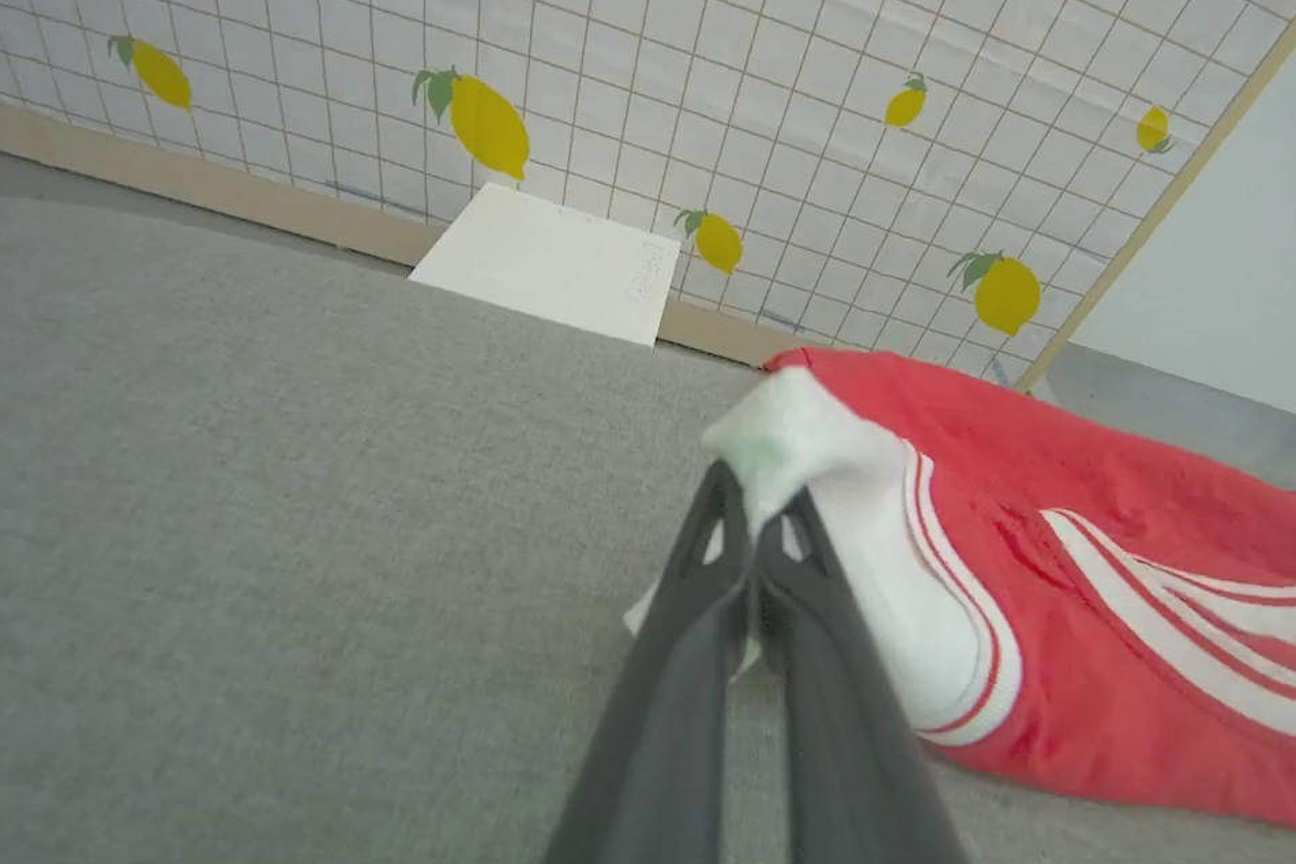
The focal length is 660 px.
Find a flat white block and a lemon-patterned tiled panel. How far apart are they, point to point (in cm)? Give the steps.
Flat white block: at (551, 266), depth ~ 64.8 cm
Lemon-patterned tiled panel: at (743, 89), depth ~ 62.7 cm
Difference across the image ~ 24.8 cm
Depth difference = 64.8 - 62.7 = 2.1 cm
Distance = sqrt(difference across the image**2 + depth difference**2) = sqrt(24.8**2 + 2.1**2) = 24.9 cm
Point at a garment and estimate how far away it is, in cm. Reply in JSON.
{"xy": [1220, 620], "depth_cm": 20.5}
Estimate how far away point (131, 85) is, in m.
0.66
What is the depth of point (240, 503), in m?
0.16
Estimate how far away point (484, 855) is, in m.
0.12
